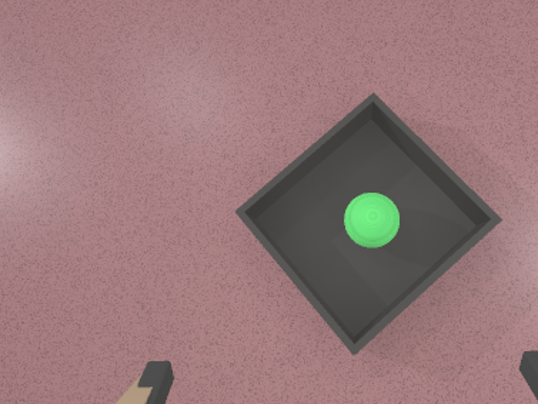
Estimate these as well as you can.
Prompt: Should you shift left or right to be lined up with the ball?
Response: right

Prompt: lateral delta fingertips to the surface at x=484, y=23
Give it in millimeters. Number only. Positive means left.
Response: -141

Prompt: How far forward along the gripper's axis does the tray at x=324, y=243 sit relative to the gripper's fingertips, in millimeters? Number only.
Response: 183

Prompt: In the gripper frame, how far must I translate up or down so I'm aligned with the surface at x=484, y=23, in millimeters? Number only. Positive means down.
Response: -81

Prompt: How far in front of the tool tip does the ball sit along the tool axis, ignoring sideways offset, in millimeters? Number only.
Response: 155

